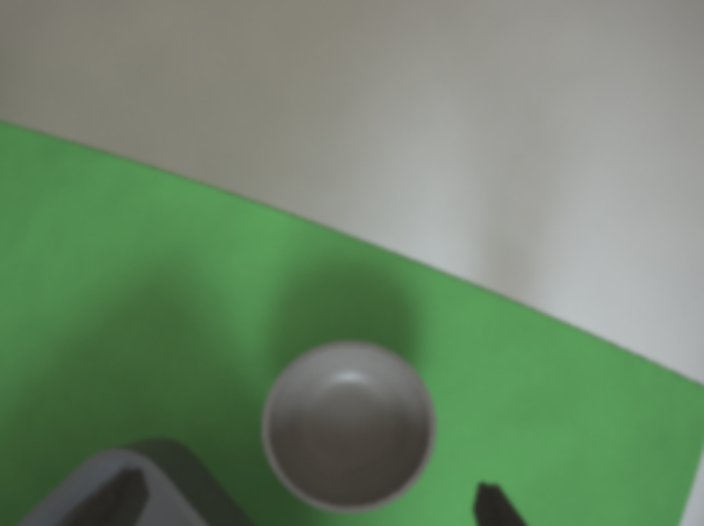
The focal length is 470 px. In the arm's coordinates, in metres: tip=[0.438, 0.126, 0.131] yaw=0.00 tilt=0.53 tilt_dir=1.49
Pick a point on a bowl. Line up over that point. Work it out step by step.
Bowl: pixel (348, 427)
Spot straight below the gripper: (320, 432)
Gap right in the picture ≈ 0.015 m
Gap up in the picture ≈ 0.003 m
Picture right, in the arm's axes = (cos(yaw), sin(yaw)) = (cos(0.00), sin(0.00)) = (1.000, 0.000)
Picture up, in the arm's axes = (-sin(yaw), cos(yaw)) = (0.000, 1.000)
Move = gap right * picture right + gap up * picture up = 0.015 * (1.000, 0.000) + 0.003 * (0.000, 1.000) = (0.015, 0.003) m
New position = tip + move = (0.438, 0.126) + (0.015, 0.003) = (0.453, 0.129) m
Length of the move = sqrt(0.015^2 + 0.003^2) = 0.015 m
Lined up before moving (within 0.02 m)? 0.015 < 0.02, so yes
